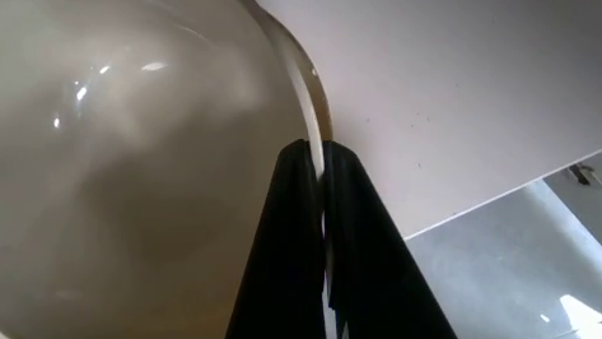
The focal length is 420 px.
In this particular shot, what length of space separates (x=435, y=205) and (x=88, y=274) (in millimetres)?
146

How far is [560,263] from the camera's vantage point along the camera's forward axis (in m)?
0.531

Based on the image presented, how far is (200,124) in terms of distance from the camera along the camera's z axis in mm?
178

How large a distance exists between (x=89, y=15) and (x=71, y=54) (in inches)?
0.76

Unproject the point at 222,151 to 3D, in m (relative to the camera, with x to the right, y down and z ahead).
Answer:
(-0.034, -0.008, 0.177)

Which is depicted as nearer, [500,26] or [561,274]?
[500,26]

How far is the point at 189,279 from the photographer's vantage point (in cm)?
17.1

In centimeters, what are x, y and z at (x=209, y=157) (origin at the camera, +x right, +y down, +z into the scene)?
(-4.0, -0.5, 17.9)

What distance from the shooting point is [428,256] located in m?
0.570

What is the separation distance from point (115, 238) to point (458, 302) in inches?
19.69

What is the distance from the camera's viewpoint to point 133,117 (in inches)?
7.11

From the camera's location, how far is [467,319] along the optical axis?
0.558m

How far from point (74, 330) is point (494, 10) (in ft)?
0.674

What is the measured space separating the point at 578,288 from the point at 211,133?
540mm

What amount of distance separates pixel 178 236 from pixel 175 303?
2.8cm

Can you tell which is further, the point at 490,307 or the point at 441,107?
the point at 490,307

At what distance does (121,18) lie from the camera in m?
0.162

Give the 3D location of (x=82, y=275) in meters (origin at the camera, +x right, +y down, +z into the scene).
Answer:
(-0.089, 0.043, 0.168)

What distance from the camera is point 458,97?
0.572 feet

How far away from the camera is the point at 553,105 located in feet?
0.544

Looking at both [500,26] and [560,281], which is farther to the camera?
[560,281]
